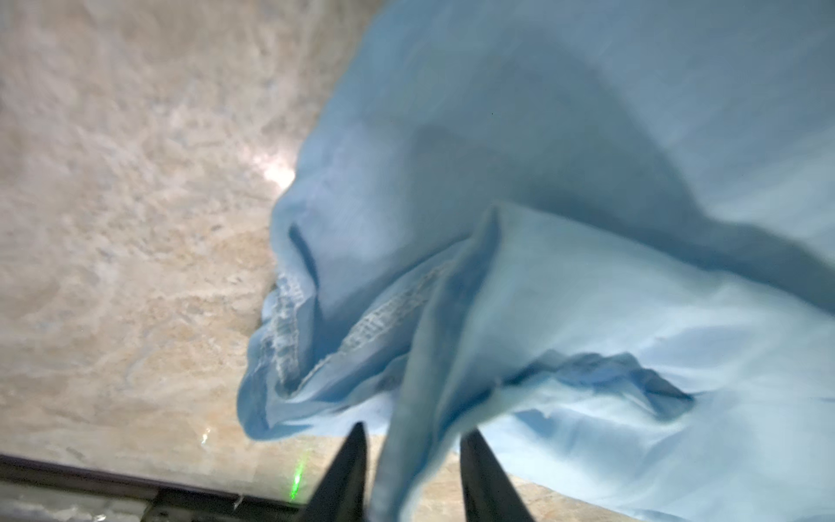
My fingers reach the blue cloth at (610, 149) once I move 4 centimeters right, 8 centimeters up and 1 centimeter forward.
